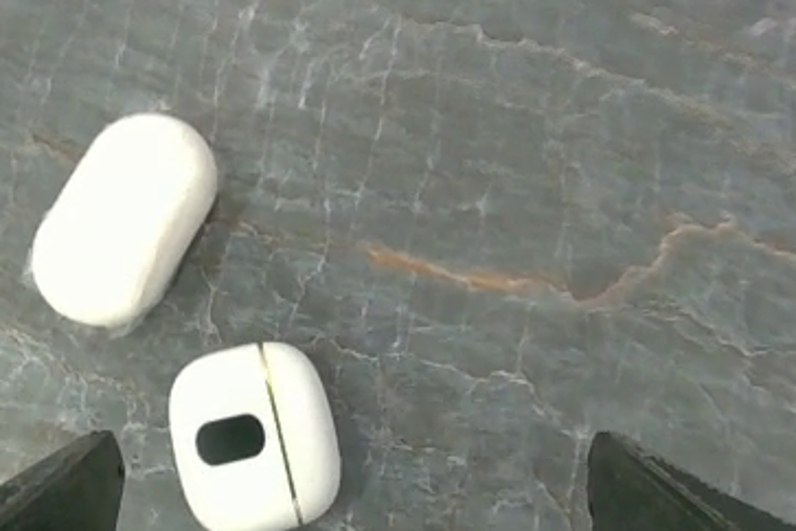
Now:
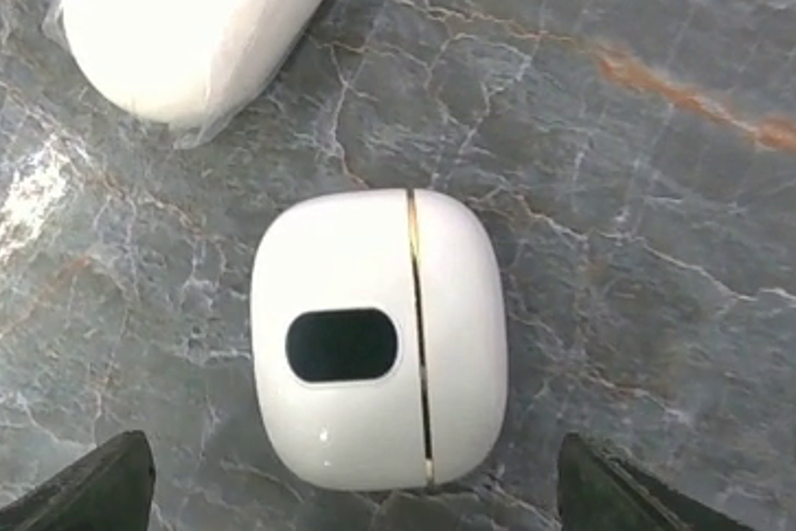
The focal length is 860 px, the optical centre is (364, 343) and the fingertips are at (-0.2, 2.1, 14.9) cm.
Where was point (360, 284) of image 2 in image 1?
[236, 400]
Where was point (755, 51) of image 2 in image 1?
[457, 235]
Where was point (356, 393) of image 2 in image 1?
[243, 468]
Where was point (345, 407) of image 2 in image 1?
[237, 478]
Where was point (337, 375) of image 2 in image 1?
[230, 458]
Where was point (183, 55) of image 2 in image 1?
[110, 282]
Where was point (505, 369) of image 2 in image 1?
[335, 443]
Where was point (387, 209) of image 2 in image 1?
[246, 354]
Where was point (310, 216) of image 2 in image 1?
[199, 365]
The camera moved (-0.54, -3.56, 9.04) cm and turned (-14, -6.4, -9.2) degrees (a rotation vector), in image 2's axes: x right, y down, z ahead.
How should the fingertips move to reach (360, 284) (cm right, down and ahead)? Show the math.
Match in image 1: (236, 400)
Lens distortion: small
Without the rotation = (236, 400) rotated by (14, 6.4, 9.2) degrees = (341, 176)
Disparity in y = 176 - 284 = -108 px
Pixels from centre = 176 - 343 = -167 px
Depth = (focal length · move down - pixels from centre · move ahead) / disparity = (860 · (-3.56) - (-167) · 9.04) / (-108) = (-3061.6 - (-1509.68)) / (-108) = -1551.92 / (-108) = 14.4 cm
Right of the camera = (x - centre x) · depth / focal length = (360 - 364) · 14.4 / 860 = -0.1 cm
Down from the camera = (y - centre y) · depth / focal length = (284 - 343) · 14.4 / 860 = -1.0 cm
Offset = (right, down, depth) - fingertips = (-0.1, -1.0, 14.4) - (-0.2, 2.1, 14.9) = (0.1, -3.1, -0.5) cm
If I closed now, would that point be between the fingertips? no
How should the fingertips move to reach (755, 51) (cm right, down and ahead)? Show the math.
Match in image 1: (457, 235)
Lens distortion: small
Without the rotation = (457, 235) rotated by (14, 6.4, 9.2) degrees = (600, 33)
Disparity in x = 600 - 755 = -155 px
Pixels from centre = 600 - 364 = 236 px
Depth = (focal length · move right - pixels from centre · move ahead) / disparity = (860 · (-0.54) - 236 · 9.04) / (-155) = (-464.4 - 2133.44) / (-155) = -2597.84 / (-155) = 16.8 cm
Right of the camera = (x - centre x) · depth / focal length = (755 - 364) · 16.8 / 860 = 7.6 cm
Down from the camera = (y - centre y) · depth / focal length = (51 - 343) · 16.8 / 860 = -5.7 cm
Offset = (right, down, depth) - fingertips = (7.6, -5.7, 16.8) - (-0.2, 2.1, 14.9) = (7.8, -7.8, 1.9) cm
If I closed now, would that point be between the fingertips? no
